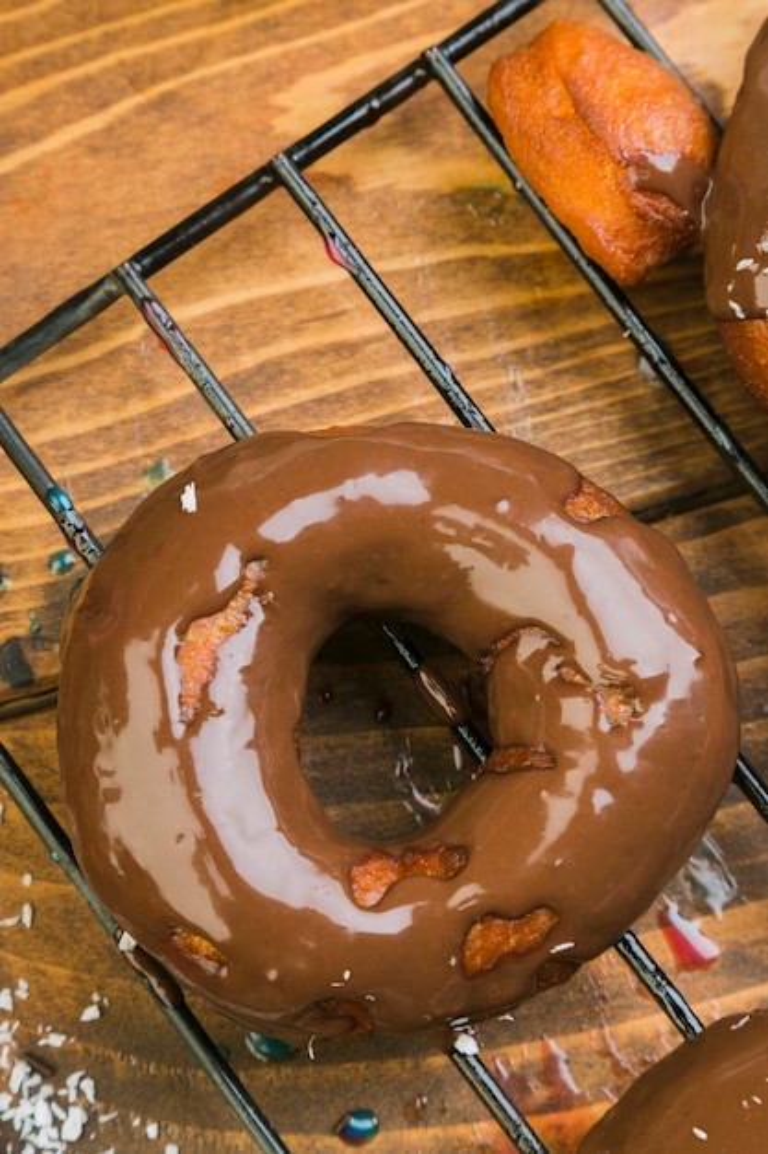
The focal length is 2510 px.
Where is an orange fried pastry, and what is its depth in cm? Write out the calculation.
Pixel: (606, 144)
Endpoints: (535, 39), (680, 251)
Size in the image = sqrt((680 - 535)^2 + (251 - 39)^2) = 257 px
True size ≈ 3.6 cm
Distance = focal length * true size / size in the image = 2510 * 3.6 / 257 = 35.2 cm
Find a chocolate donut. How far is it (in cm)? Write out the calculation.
Pixel: (242, 690)
Endpoints: (65, 767), (733, 684)
Size in the image = sqrt((733 - 65)^2 + (767 - 684)^2) = 673 px
True size ≈ 8.9 cm
Distance = focal length * true size / size in the image = 2510 * 8.9 / 673 = 33.2 cm
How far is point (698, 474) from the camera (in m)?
0.367
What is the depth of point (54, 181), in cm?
36.7
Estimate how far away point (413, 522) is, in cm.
33.1
